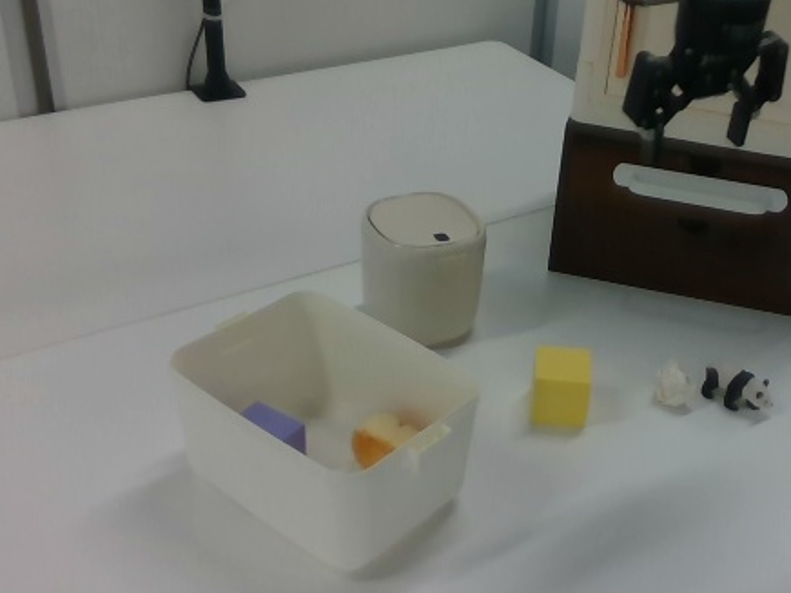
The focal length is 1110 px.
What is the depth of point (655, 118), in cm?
97.1
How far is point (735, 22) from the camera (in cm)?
90.3
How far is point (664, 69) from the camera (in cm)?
94.7
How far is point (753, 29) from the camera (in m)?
0.916
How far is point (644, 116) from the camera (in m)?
0.962
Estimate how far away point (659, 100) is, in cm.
98.3
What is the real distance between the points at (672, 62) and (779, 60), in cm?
10.8
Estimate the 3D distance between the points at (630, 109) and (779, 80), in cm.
14.4
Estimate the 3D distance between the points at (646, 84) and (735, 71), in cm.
8.3
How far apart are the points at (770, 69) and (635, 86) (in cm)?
13.0
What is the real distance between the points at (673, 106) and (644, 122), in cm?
2.9
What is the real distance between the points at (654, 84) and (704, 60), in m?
0.050
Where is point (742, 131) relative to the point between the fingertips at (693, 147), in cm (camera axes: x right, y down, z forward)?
4.5, -1.5, -0.3
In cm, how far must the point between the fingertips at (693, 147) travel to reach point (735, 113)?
5.1
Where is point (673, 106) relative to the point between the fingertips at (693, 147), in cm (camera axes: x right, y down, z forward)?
-2.8, -2.6, -6.6
